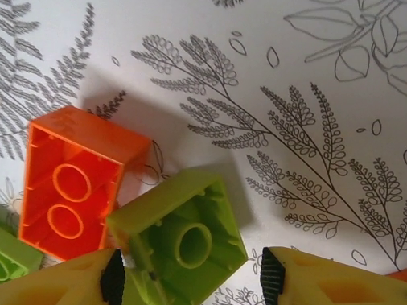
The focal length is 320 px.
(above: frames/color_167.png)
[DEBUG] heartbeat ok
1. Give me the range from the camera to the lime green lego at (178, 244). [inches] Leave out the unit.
3.4
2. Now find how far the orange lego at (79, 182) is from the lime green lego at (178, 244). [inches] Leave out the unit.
1.5
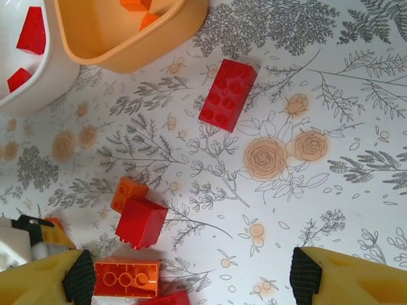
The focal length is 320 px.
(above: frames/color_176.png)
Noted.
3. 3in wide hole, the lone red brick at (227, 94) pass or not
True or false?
true
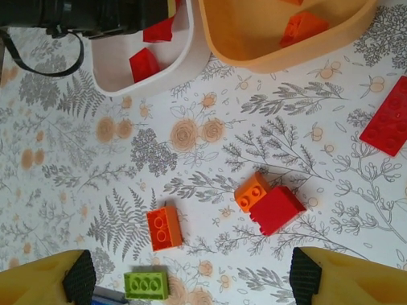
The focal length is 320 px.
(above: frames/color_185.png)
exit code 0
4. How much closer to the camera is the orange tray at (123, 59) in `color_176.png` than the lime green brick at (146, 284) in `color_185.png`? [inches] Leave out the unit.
2.9
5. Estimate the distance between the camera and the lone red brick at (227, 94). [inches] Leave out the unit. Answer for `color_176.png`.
11.6
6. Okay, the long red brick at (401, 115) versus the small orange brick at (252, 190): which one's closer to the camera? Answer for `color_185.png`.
long red brick
